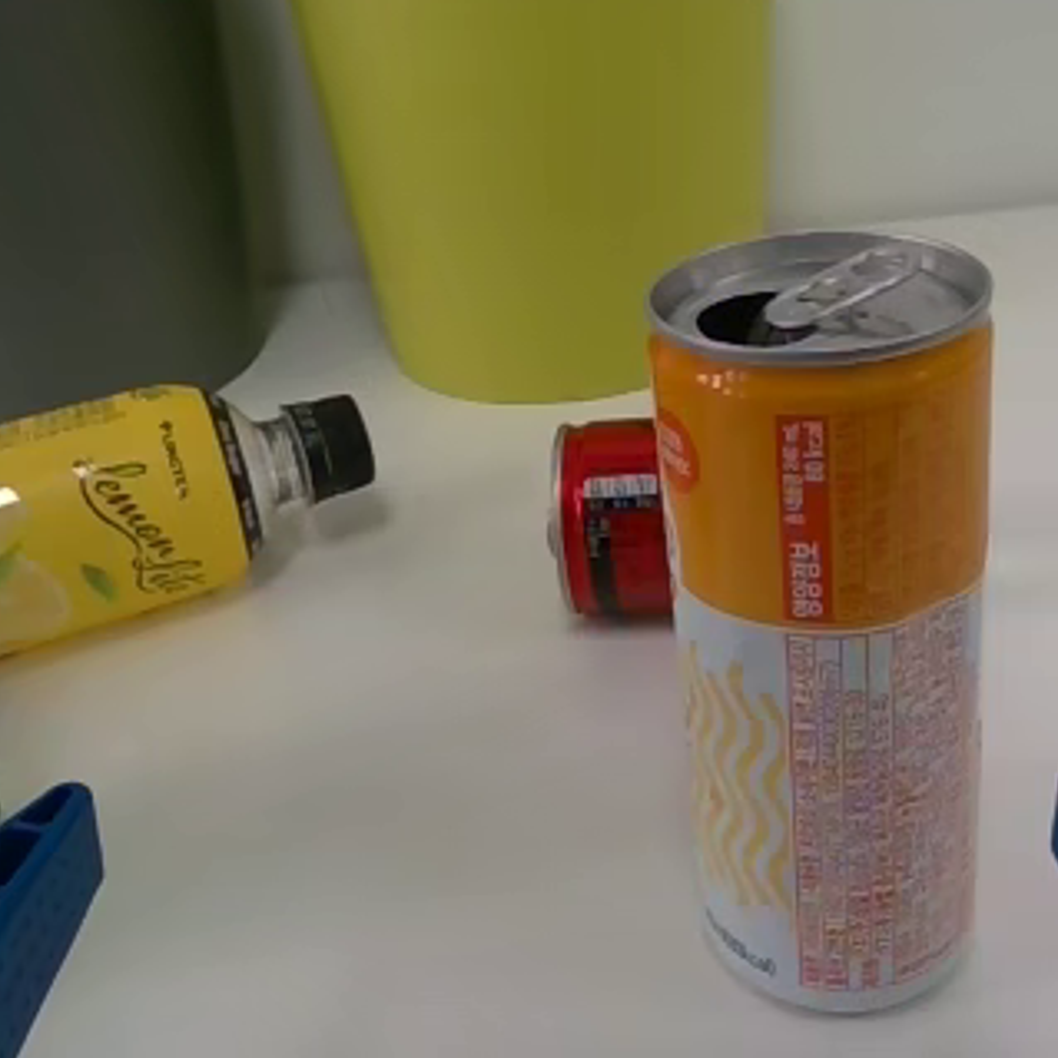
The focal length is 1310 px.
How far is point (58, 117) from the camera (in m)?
0.458
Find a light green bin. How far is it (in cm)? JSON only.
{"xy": [525, 34], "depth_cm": 42.3}
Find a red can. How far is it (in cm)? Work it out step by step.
Location: (615, 519)
Edges: (595, 422), (615, 620)
Size in pixels = sqrt((615 - 595)^2 + (620 - 422)^2) = 199 px
Physical size: about 5.3 cm
Distance = focal length * physical size / size in pixels = 1310 * 5.3 / 199 = 34.9 cm
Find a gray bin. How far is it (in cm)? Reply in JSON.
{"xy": [4, 94], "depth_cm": 44.5}
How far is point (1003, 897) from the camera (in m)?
0.258
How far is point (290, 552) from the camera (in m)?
0.415
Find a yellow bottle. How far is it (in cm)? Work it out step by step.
Location: (94, 519)
Edges: (106, 403), (162, 615)
Size in pixels = sqrt((162 - 106)^2 + (615 - 403)^2) = 219 px
Physical size: about 6.4 cm
Distance = focal length * physical size / size in pixels = 1310 * 6.4 / 219 = 38.3 cm
